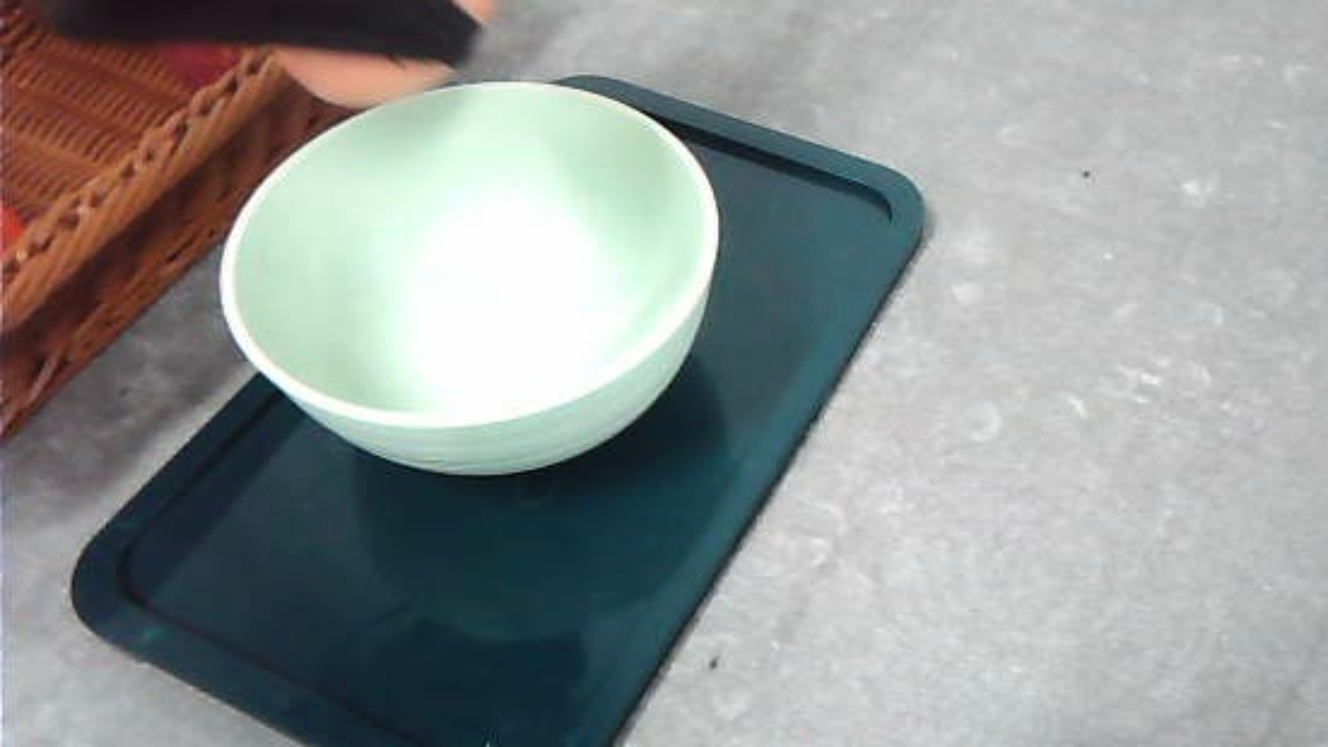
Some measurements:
1. Is the green bowl more than 2 inches wide, edge to edge? (yes/no)
Yes.
2. How far away from the viewer does the green bowl sit?
13.7 inches.
3. Find the distance between the tray located at (463, 637) and the camera.
11.8 inches.
